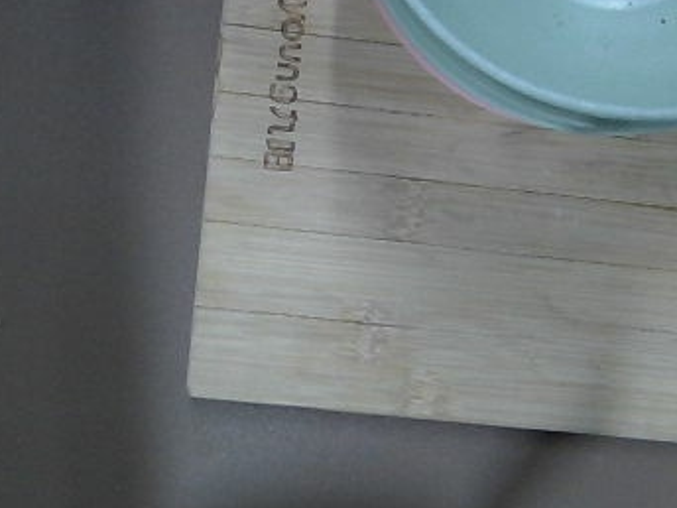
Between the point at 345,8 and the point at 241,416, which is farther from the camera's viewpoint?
the point at 241,416

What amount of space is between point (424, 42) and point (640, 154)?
0.426ft

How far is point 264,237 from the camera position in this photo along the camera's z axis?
1.035 feet

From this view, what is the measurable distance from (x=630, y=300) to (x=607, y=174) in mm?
46

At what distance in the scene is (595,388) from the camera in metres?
0.33

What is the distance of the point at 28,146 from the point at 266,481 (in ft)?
0.49

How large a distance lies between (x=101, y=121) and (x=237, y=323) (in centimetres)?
8.5

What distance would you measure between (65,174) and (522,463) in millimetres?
199

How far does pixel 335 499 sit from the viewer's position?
0.35m

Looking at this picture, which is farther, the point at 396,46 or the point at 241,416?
the point at 241,416

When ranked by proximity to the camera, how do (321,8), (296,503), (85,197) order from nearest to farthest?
(321,8), (85,197), (296,503)

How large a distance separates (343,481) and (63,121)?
0.17 meters

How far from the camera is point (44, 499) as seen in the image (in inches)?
13.52

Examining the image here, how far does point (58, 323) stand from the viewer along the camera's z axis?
0.33m

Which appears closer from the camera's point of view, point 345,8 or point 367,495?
point 345,8

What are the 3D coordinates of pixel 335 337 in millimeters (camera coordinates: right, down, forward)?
(-1, 29, 324)

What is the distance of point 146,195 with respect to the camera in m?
0.32

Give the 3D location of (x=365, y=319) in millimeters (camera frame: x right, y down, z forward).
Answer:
(9, 23, 323)

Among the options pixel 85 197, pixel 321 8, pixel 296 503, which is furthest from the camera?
pixel 296 503

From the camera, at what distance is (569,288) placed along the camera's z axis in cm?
32.4

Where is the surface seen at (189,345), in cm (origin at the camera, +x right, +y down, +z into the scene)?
(-5.4, 3.3, 33.3)

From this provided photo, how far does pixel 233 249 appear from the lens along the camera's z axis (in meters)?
0.32

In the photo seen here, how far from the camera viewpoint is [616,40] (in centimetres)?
24.3
